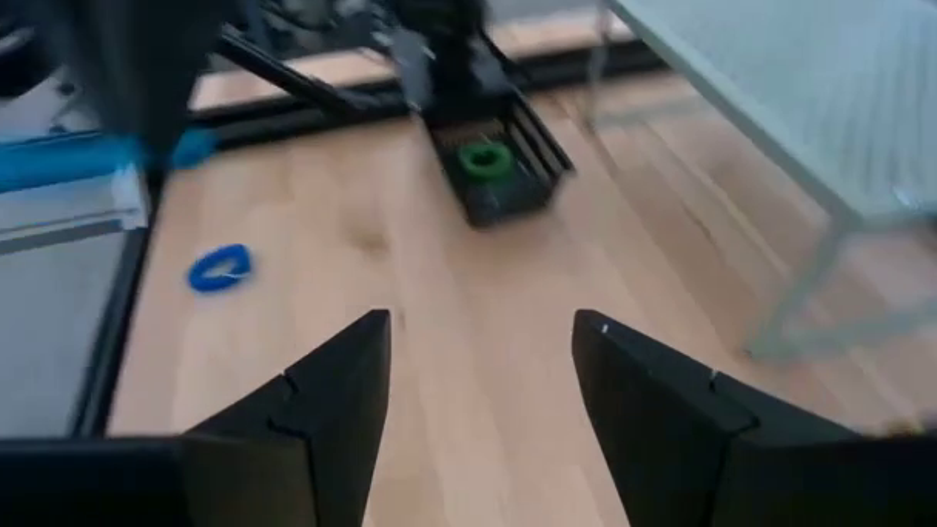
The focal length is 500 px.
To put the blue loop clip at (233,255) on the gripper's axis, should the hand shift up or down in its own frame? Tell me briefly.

You'd move down.

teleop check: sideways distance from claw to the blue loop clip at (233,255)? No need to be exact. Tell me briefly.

It comes to 21 cm to the left.

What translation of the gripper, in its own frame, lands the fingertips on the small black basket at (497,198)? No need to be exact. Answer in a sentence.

It's 4 cm to the right, 6 cm down and 35 cm forward.

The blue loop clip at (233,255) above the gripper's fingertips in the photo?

Yes.

